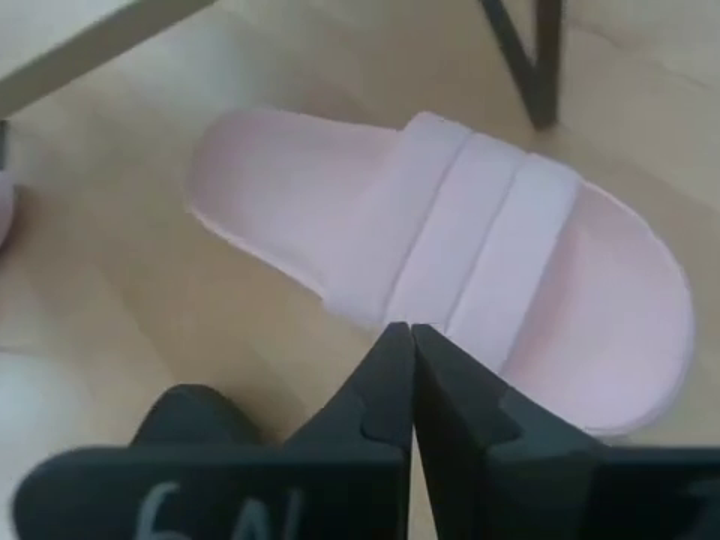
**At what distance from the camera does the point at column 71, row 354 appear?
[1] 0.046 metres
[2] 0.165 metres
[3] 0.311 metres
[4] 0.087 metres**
3

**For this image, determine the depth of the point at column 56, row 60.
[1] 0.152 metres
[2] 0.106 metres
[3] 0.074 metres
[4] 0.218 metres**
1

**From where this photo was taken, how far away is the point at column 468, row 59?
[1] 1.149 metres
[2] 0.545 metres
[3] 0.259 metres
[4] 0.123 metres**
3

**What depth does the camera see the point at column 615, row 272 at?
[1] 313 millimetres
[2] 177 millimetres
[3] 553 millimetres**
2

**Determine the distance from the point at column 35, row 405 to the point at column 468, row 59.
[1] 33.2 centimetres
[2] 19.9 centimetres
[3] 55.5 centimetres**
1

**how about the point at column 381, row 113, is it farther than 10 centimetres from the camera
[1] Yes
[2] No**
1

